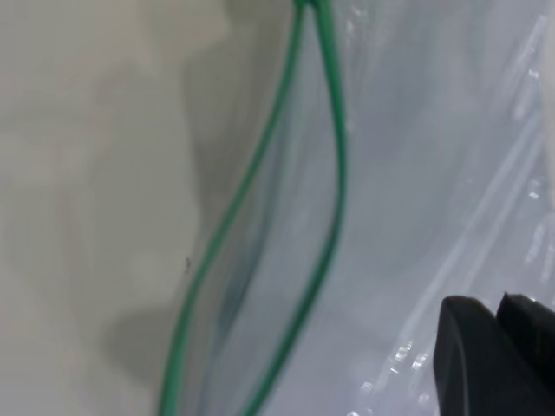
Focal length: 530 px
Question: Measure the straight-line distance from the spot at pixel (x=371, y=265) to the spot at pixel (x=368, y=368). (in cm) Roughly is fine. Digits only.
Answer: 5

Question: What's the spatial distance between the spot at pixel (x=492, y=145) and the spot at pixel (x=390, y=279)? (in cm) Roughly is fine. Digits only.
Answer: 10

Question: the spot at pixel (x=492, y=145) vs the spot at pixel (x=54, y=357), which is further away
Answer: spot at pixel (x=492, y=145)

Question: distance from camera to the spot at pixel (x=128, y=398)? (in cm) Roughly is fine. Digits only.
Answer: 25

Question: between the spot at pixel (x=14, y=353) and the spot at pixel (x=371, y=265) which is further from camera
Answer: spot at pixel (x=371, y=265)

